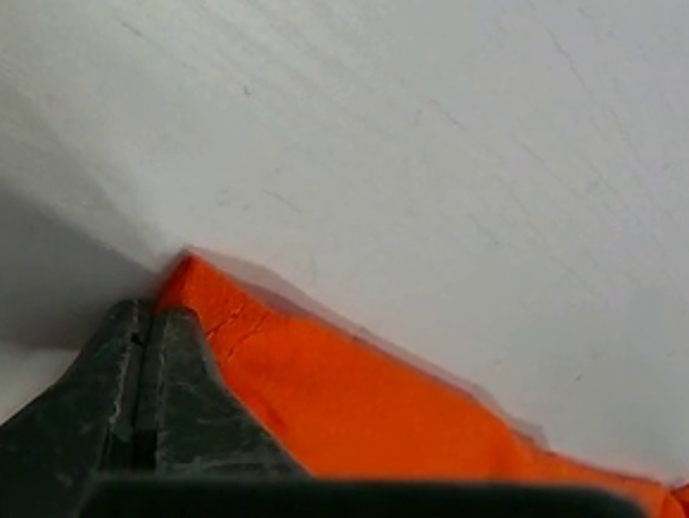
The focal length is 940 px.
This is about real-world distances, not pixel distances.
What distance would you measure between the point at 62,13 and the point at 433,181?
0.308 ft

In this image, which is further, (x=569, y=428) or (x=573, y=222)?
(x=569, y=428)

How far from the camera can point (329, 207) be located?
6.48 inches

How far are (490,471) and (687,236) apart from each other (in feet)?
0.30

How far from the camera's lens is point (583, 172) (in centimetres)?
22.1

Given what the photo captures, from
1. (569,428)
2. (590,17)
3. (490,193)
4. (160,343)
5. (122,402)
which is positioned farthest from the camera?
(569,428)

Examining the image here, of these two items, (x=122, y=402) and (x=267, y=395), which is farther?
(x=267, y=395)

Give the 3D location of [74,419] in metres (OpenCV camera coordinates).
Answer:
(-0.028, 0.016, 0.093)

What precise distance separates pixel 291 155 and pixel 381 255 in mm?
45

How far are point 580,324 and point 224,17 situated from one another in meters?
0.19

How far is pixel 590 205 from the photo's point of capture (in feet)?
0.77

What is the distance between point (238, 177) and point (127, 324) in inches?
1.17

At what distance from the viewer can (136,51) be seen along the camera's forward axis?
0.11 m

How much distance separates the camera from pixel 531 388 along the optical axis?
0.30m

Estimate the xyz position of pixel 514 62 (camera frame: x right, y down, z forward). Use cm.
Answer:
(3.0, -3.5, 17.3)

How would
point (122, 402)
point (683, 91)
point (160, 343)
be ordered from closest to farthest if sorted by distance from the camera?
point (122, 402) < point (160, 343) < point (683, 91)

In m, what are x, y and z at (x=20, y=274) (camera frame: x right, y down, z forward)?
(-0.045, 0.002, 0.126)

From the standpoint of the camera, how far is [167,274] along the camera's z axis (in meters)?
0.15

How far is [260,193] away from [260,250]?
0.01 metres

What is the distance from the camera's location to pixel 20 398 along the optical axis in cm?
14.3

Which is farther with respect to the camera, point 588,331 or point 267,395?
point 588,331

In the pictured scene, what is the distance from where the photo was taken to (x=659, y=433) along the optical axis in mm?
446

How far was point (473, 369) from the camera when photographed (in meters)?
0.26
